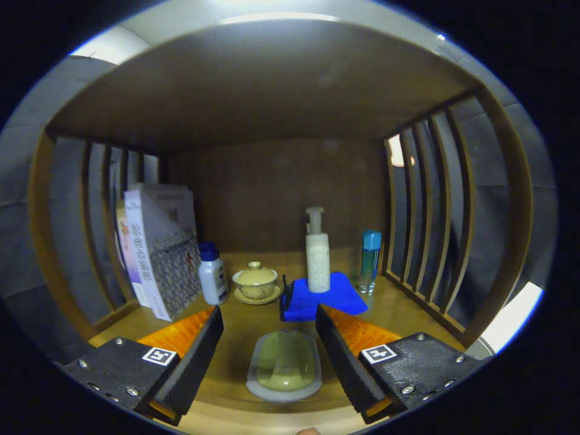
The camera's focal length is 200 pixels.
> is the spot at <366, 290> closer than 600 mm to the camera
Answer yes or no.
yes
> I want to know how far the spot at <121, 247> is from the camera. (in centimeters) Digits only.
25.3
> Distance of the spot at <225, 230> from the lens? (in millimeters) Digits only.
435
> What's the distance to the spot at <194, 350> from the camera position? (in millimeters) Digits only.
70
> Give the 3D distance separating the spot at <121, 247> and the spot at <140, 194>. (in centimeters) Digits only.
13.8
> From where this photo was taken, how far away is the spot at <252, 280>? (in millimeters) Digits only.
319
